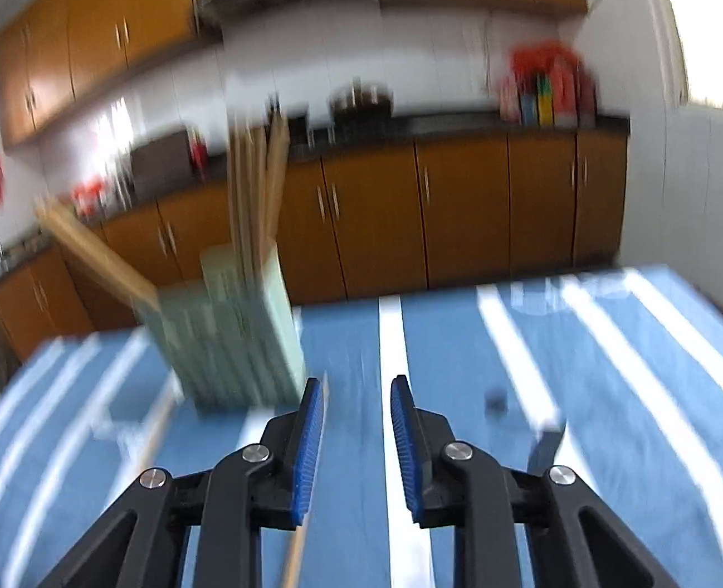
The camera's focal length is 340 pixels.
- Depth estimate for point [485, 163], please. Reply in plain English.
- The depth is 1.3 m.
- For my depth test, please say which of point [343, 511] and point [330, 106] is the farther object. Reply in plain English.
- Point [330, 106], I'd say.
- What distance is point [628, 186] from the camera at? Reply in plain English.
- 1.4 m from the camera.
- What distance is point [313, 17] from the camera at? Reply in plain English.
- Depth: 1.4 m.
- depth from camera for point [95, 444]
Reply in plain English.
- Roughly 0.3 m.
